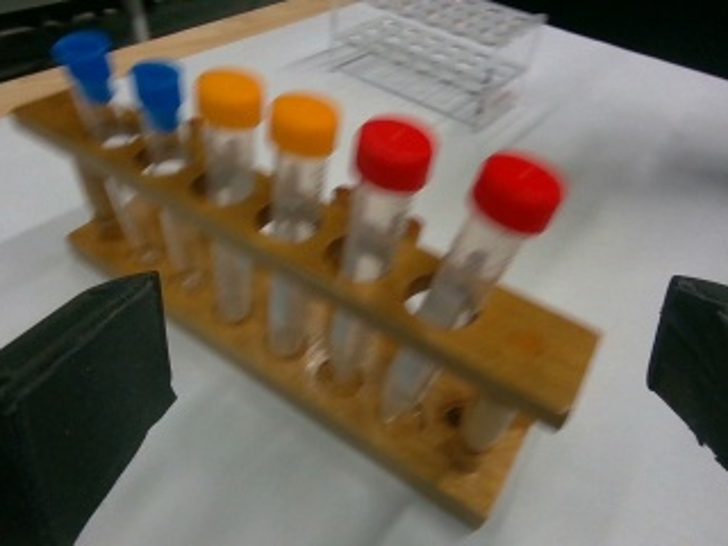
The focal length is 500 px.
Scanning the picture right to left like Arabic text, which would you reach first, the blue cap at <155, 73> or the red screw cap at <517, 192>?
the red screw cap
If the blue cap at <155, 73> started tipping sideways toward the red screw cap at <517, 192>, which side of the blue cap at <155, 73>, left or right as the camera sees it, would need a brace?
right
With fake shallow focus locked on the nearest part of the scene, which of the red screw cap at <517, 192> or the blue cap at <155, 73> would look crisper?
the red screw cap
